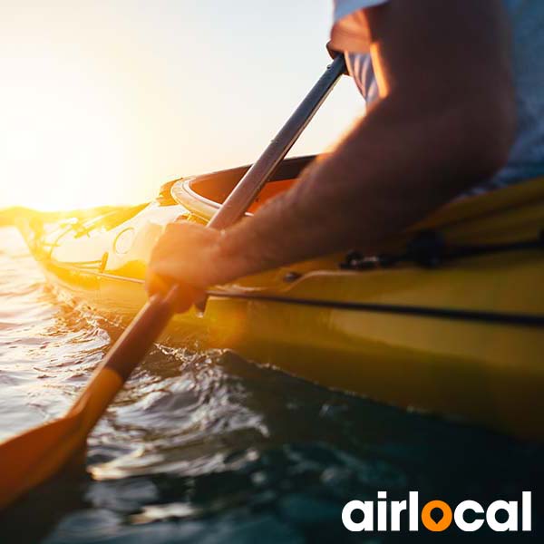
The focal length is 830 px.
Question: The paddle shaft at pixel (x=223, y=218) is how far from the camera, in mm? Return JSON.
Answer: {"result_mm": 1141}

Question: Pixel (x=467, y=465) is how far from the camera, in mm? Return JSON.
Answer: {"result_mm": 824}

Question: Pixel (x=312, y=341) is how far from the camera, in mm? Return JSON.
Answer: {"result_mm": 1034}

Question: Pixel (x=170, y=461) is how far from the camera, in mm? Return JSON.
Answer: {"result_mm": 901}

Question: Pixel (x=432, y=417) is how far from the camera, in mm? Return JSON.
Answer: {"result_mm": 887}

